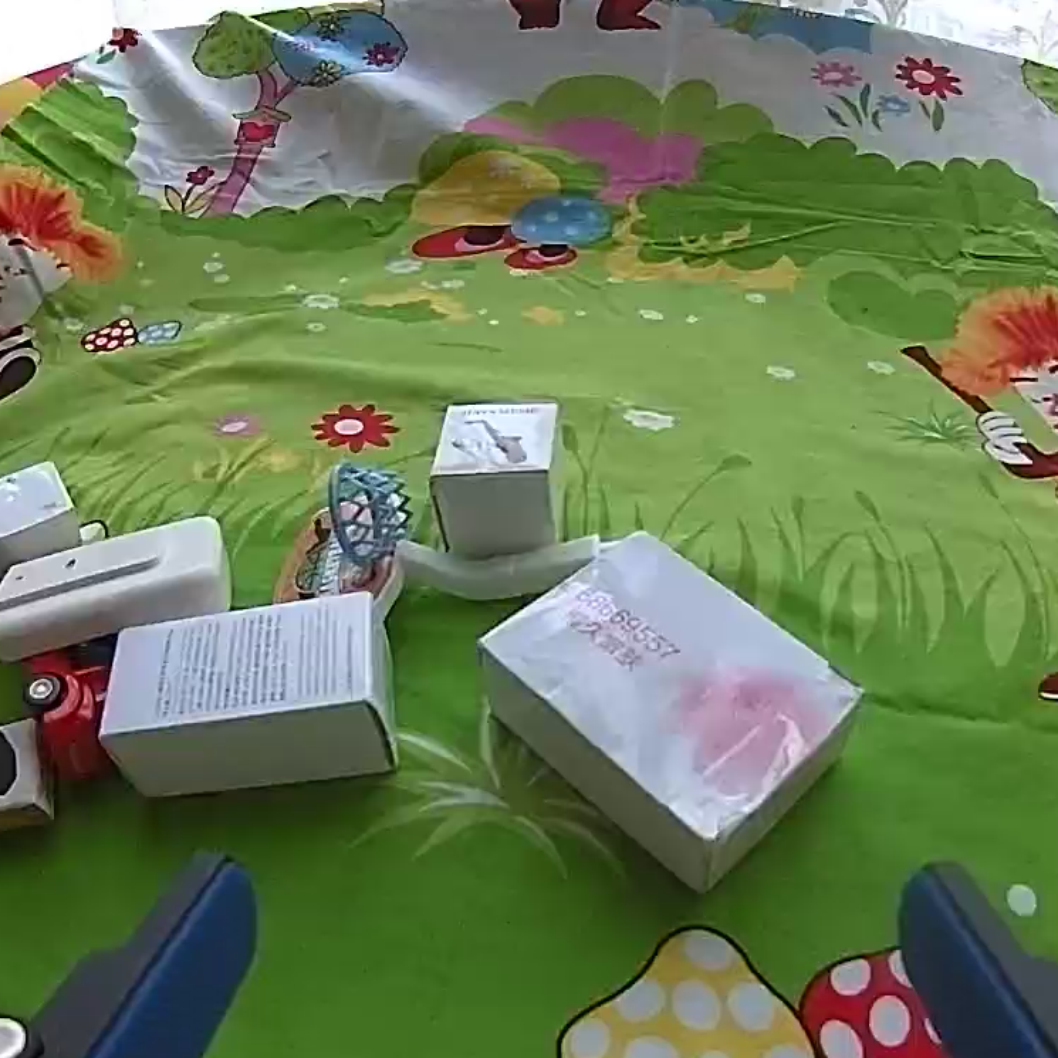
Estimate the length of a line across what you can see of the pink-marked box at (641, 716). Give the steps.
True size: about 7.1 cm
Opposite edges: (578, 791), (742, 599)
Apparent size = sqrt((742 - 578)^2 + (791 - 599)^2) = 253 px
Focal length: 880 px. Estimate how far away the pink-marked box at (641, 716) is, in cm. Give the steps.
Distance from the camera = focal length * true size / apparent size = 880 * 7.1 / 253 = 24.7 cm
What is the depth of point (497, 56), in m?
0.495
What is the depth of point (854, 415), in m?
0.368
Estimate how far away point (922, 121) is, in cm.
45.5
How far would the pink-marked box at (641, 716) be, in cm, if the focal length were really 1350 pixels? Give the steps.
Distance from the camera = focal length * true size / apparent size = 1350 * 7.1 / 253 = 37.9 cm
